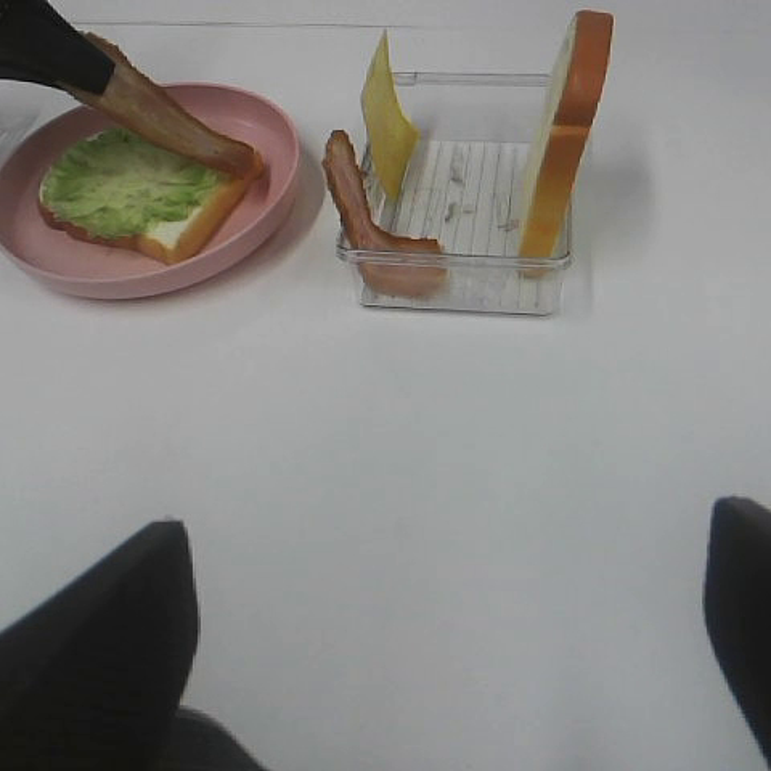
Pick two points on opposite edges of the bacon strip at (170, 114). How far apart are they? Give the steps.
Real span ≈ 11.6 cm
Opposite edges: (109, 80), (262, 167)
Apparent span = √((262 − 109)² + (167 − 80)²) = 176 px
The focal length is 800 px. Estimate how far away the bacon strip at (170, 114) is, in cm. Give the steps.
Depth = focal length × real span ÷ apparent span = 800 × 11.6 ÷ 176 = 52.7 cm
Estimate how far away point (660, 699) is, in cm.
33.5
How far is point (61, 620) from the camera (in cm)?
8.8
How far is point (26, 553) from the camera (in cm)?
39.4
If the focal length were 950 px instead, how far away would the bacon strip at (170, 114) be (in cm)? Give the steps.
Depth = focal length × real span ÷ apparent span = 950 × 11.6 ÷ 176 = 62.6 cm
